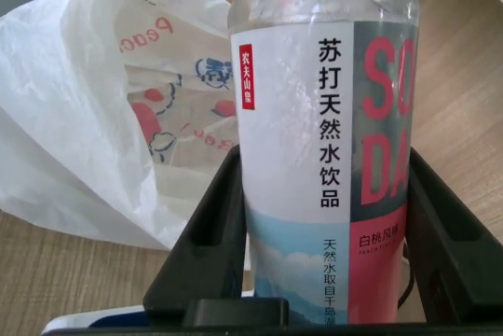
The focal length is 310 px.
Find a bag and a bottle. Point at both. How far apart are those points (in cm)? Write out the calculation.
Bag: at (117, 134), depth ≈ 18.5 cm
Bottle: at (324, 51), depth ≈ 7.0 cm
Offset across the image ≈ 11.3 cm
Depth offset = 18.5 - 7.0 = 11.5 cm
Total distance = sqrt(offset across the image^2 + depth offset^2) = sqrt(11.3^2 + 11.5^2) = 16.1 cm
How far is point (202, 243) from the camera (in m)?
0.080
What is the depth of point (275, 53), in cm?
7.2
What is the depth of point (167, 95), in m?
0.296
